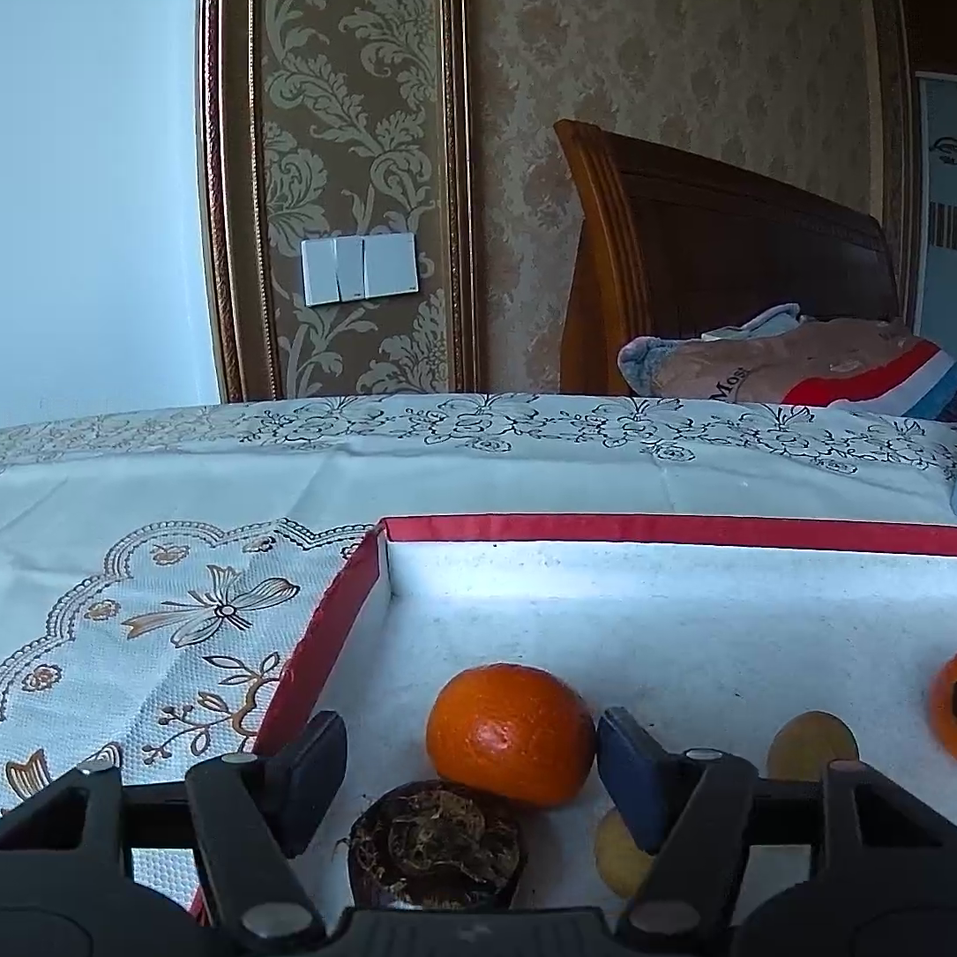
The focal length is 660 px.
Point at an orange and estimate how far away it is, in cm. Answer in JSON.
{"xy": [505, 729], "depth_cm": 15.1}
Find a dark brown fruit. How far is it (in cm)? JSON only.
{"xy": [437, 845], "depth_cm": 13.7}
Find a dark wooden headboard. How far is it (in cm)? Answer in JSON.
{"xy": [691, 244], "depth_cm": 115.8}
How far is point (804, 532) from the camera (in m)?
0.251
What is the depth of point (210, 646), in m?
0.243
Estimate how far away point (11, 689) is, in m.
0.215
